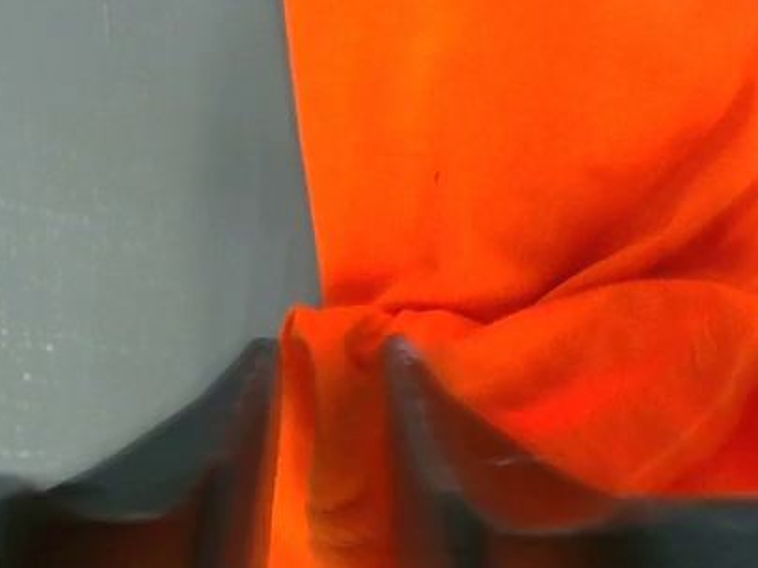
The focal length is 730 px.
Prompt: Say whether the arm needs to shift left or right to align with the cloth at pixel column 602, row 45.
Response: Right.

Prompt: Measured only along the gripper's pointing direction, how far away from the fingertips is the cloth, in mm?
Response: 51 millimeters.

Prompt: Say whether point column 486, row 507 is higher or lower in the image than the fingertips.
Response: Lower.

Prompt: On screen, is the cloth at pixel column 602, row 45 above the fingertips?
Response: Yes.

